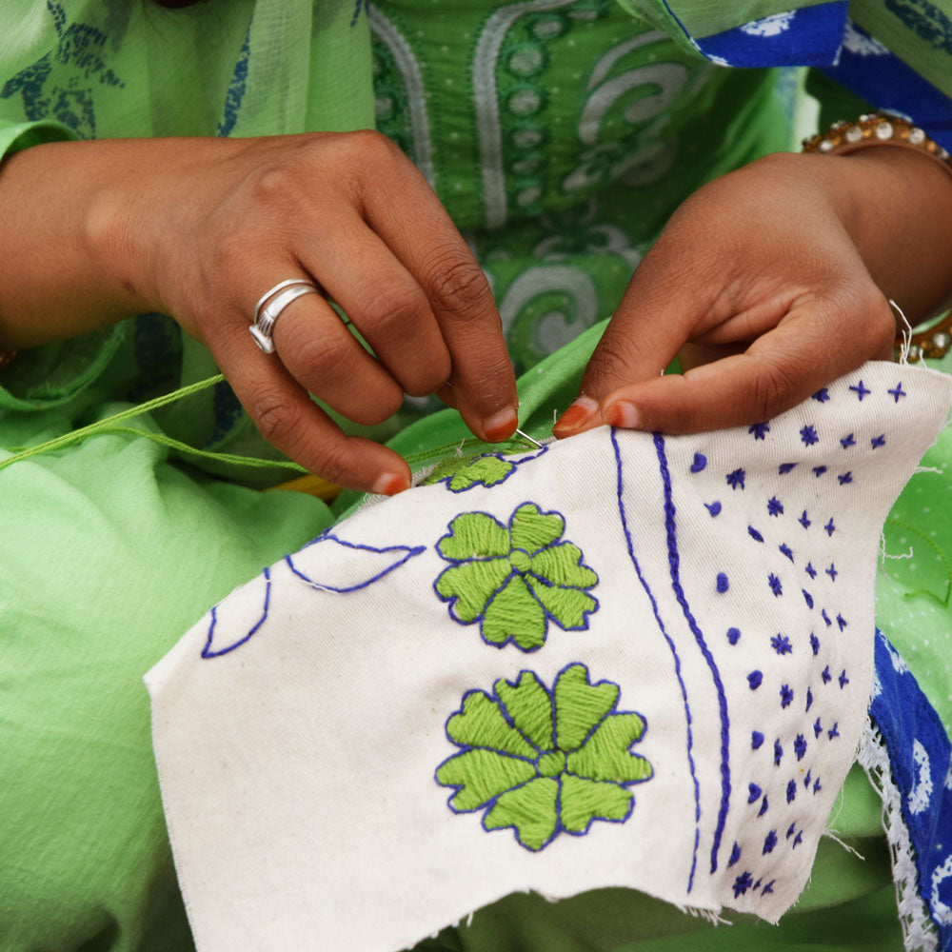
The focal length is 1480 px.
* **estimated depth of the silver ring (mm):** 375
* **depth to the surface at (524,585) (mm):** 375
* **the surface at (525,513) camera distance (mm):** 381
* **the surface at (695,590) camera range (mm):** 383
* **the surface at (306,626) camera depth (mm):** 371
